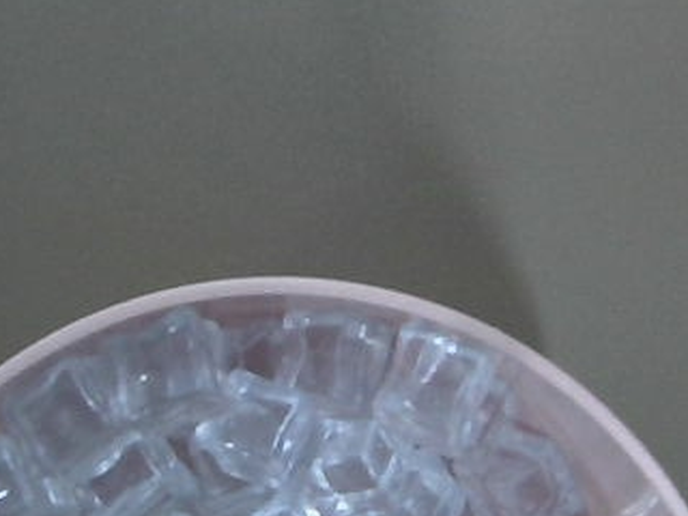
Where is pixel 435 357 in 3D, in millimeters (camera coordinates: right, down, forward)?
(21, 23, 235)

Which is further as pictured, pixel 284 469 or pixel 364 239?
pixel 364 239

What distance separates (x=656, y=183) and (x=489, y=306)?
0.063 meters

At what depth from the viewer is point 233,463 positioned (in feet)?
0.797

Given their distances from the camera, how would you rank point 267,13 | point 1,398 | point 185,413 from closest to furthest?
point 1,398 → point 185,413 → point 267,13

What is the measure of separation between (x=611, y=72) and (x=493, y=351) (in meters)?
0.123

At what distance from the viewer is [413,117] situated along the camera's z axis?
302 mm

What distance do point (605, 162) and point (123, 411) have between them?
0.164 metres

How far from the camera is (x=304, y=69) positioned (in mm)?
300

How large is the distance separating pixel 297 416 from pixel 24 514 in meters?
0.068

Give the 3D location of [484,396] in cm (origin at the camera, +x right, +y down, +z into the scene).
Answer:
(3.3, 3.2, 23.5)

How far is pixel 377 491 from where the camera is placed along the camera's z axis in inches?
9.90

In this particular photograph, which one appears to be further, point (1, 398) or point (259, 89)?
point (259, 89)

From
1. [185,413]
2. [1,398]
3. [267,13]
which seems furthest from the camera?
[267,13]

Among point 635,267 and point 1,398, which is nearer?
point 1,398

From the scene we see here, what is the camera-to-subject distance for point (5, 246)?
30.0 centimetres

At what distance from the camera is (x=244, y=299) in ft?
0.735

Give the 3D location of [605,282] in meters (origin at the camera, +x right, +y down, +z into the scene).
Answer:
(0.080, 0.007, 0.308)

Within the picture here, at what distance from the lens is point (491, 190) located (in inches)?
12.00

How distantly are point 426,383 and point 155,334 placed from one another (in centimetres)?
6.5

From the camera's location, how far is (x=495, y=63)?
0.302m

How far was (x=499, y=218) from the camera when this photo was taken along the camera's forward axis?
306 millimetres

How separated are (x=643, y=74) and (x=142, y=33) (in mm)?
153
